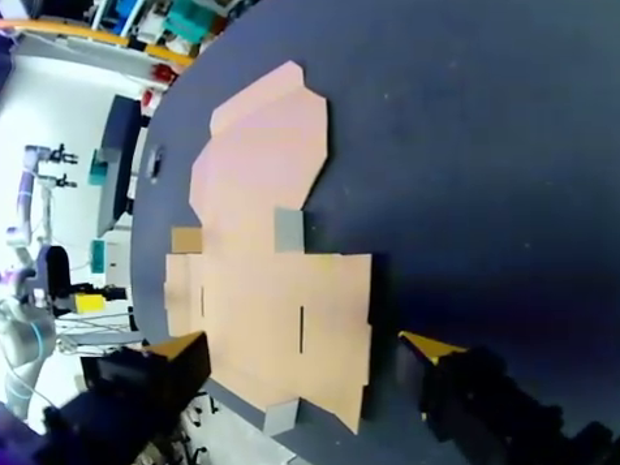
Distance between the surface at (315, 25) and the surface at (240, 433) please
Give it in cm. Approx. 217.5 centimeters
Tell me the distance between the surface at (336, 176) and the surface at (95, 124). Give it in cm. Approx. 348.7 centimeters
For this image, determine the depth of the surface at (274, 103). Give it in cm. Approx. 29.2 centimeters
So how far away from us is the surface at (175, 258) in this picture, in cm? Approx. 39.0 centimeters
